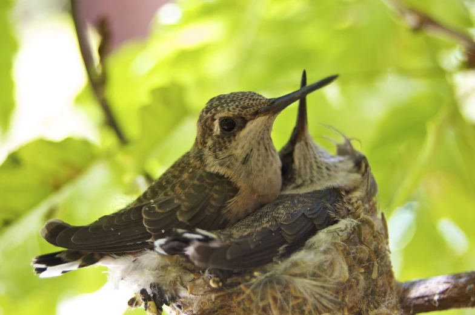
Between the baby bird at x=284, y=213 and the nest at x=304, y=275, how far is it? 1.5cm.
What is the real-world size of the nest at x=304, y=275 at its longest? 4.6cm.
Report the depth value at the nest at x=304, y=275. 13.7cm.
